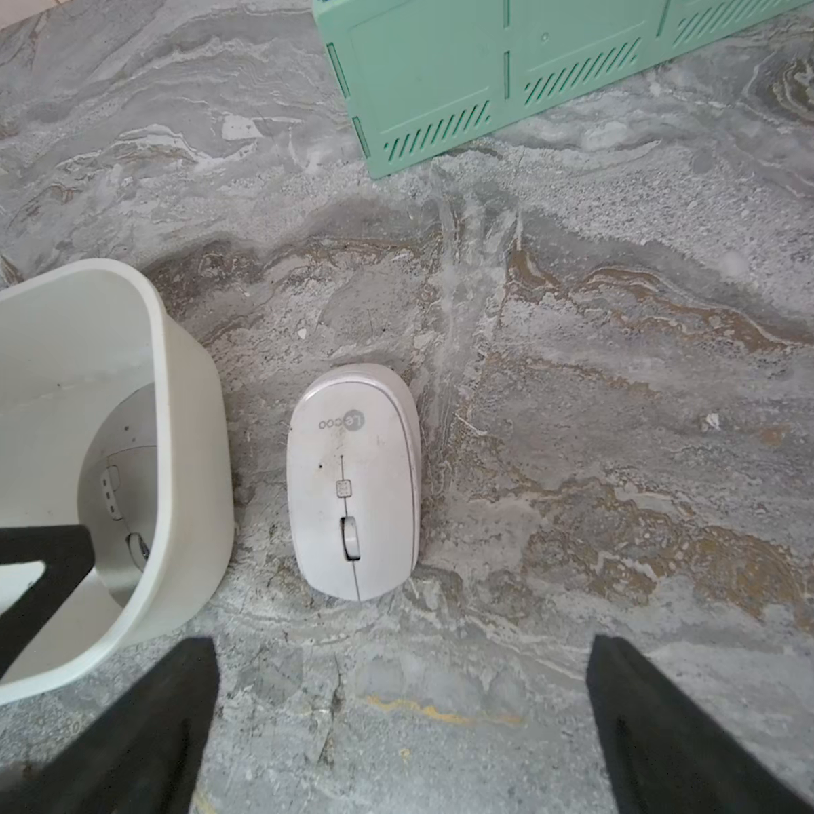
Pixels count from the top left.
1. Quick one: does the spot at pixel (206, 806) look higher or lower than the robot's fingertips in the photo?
Lower.
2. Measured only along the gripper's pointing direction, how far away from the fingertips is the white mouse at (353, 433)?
4.2 inches.
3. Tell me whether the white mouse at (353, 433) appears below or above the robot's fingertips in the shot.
Above.
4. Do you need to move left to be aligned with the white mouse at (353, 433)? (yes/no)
Yes.
